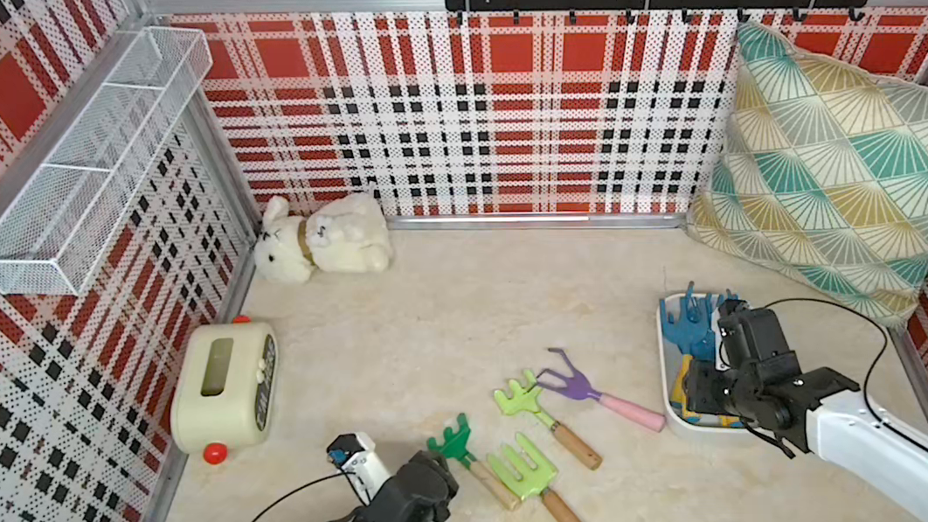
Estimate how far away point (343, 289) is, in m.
1.145
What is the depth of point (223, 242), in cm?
119.6
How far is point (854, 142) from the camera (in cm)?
90.4
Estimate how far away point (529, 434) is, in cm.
95.6
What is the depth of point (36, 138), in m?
0.735
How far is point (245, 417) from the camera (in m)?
0.888
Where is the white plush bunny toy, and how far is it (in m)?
(350, 233), 1.067 m
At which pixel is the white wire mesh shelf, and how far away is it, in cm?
(51, 238), 69.9 cm
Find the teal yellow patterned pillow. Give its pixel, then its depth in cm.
(836, 182), 93.6 cm
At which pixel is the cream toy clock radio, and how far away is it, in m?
(225, 383), 0.900 m
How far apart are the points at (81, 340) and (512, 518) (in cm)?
60.4
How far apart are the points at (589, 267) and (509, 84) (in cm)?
35.5
